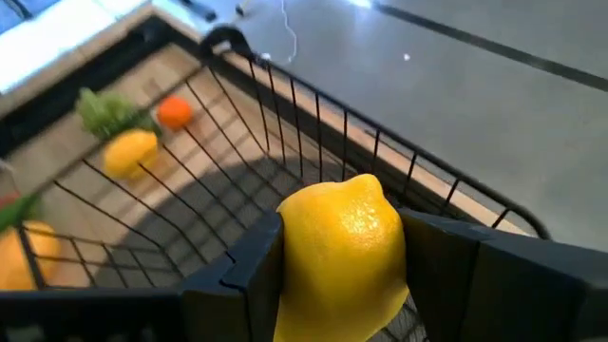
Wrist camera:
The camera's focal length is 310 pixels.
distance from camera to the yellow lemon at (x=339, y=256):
0.086 metres
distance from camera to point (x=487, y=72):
1.473 metres
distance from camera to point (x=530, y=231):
0.270 metres
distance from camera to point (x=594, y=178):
1.118 metres
